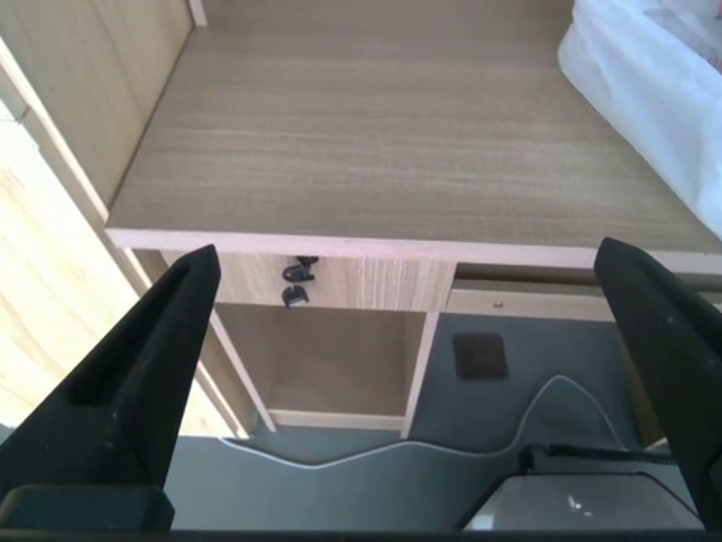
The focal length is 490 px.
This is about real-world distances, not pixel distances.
The spot at 715,113 to the spot at 125,371, how far? Use a full sentence.
Answer:
Measured point to point, the spot at 715,113 and the spot at 125,371 are 16.1 in apart.
The spot at 298,353 to the spot at 158,419, how far? Use a full sentence.
Answer:
Measured point to point, the spot at 298,353 and the spot at 158,419 are 34.5 in apart.
The spot at 594,341 to the spot at 47,110, how far? Use a full sentence.
Answer:
Measured point to point, the spot at 594,341 and the spot at 47,110 are 43.1 in apart.
